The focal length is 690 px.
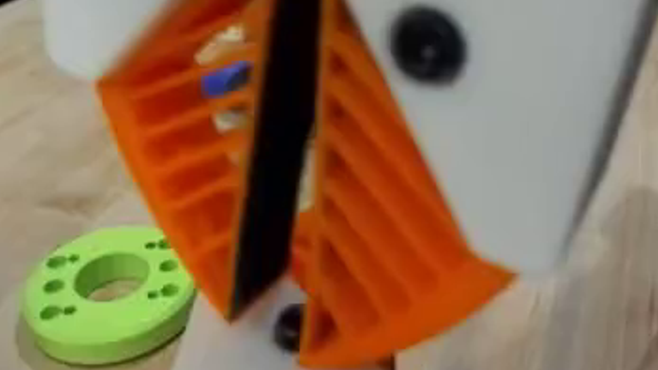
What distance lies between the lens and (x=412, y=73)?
10.0 cm

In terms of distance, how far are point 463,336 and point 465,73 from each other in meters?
0.29

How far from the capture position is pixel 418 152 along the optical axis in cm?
11.2

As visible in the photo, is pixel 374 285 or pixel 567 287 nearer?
pixel 374 285

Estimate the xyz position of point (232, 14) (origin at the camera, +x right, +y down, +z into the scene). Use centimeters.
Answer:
(-1.8, -3.1, 12.7)

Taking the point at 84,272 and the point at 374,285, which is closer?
the point at 374,285

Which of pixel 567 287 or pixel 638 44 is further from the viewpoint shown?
pixel 567 287

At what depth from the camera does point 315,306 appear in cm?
14.7

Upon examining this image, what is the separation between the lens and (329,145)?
0.410ft

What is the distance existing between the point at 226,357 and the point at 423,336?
0.04 m

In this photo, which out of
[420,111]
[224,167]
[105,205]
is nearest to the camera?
[420,111]

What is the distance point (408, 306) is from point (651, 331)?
0.29m

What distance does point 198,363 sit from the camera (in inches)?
5.11

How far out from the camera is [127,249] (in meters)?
0.40

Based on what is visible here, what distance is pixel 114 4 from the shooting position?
125 millimetres

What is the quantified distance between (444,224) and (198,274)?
0.07m

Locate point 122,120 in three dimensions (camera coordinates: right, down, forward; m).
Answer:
(-0.042, -0.013, 0.144)

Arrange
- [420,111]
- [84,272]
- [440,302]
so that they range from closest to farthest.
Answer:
[420,111], [440,302], [84,272]

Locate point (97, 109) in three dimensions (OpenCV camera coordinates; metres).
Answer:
(-0.182, -0.061, 0.563)

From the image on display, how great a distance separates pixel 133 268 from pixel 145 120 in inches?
10.60

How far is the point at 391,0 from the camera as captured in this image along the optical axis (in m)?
0.10

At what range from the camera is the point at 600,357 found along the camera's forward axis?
35.2cm

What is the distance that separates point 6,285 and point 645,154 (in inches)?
17.12
